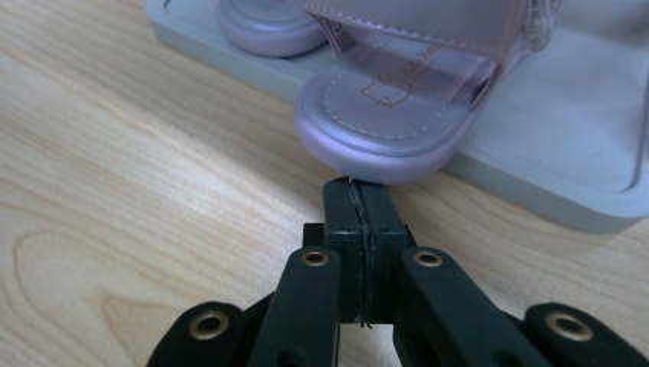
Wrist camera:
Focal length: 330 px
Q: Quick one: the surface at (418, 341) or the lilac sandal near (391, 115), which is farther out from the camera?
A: The lilac sandal near (391, 115), I'd say.
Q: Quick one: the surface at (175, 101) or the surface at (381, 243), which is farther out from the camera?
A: The surface at (175, 101), I'd say.
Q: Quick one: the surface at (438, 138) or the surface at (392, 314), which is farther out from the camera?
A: The surface at (438, 138), I'd say.
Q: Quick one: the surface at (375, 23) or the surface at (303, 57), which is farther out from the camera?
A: The surface at (303, 57), I'd say.
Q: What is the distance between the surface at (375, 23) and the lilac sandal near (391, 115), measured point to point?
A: It's about 0.9 inches.
